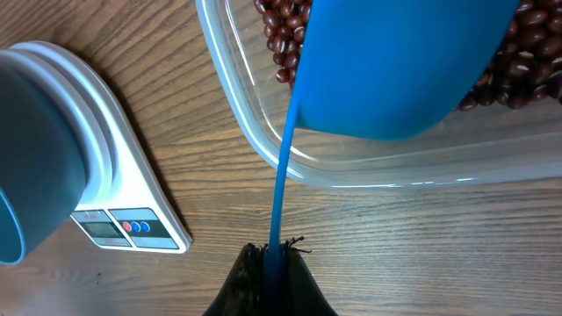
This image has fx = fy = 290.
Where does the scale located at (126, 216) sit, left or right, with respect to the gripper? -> Left.
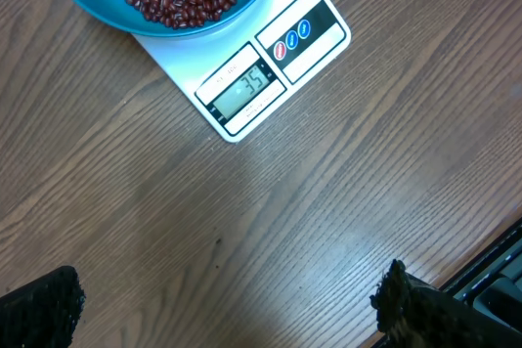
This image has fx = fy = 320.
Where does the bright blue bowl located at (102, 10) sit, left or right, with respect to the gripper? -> Left.
